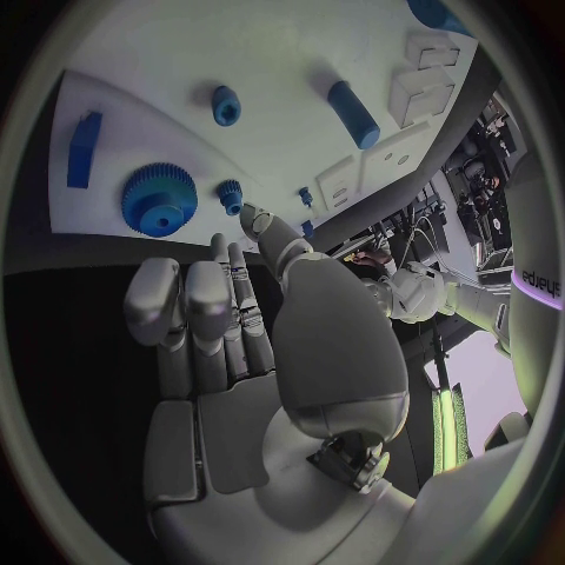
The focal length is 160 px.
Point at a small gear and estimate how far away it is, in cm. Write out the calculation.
Location: (230, 193)
Edges: (220, 202), (242, 193)
Size in pixels = √((242 − 220)² + (202 − 193)²) = 24 px
Real size ≈ 2.1 cm
Distance = focal length × real size ÷ size in pixels = 160 × 2.1 ÷ 24 = 14.0 cm
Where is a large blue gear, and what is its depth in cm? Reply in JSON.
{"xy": [159, 198], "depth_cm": 8.7}
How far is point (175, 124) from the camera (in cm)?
6.3
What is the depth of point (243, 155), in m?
0.10
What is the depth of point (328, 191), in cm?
20.3
